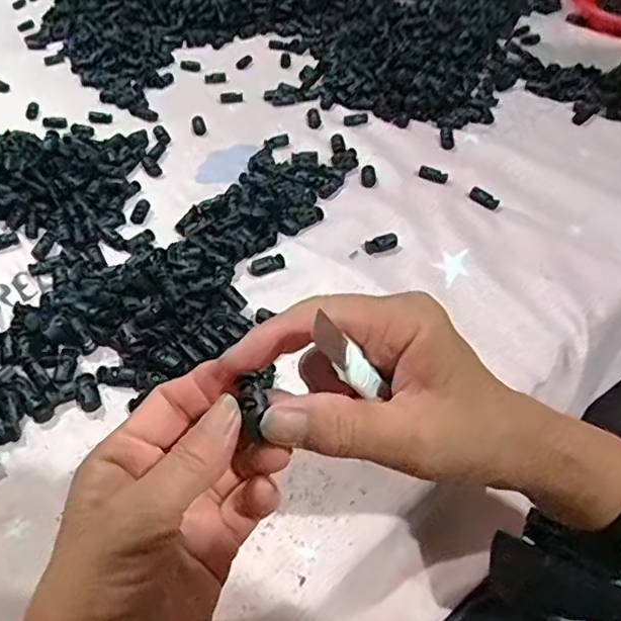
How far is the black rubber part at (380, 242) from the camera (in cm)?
49.1
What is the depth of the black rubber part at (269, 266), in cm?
47.3
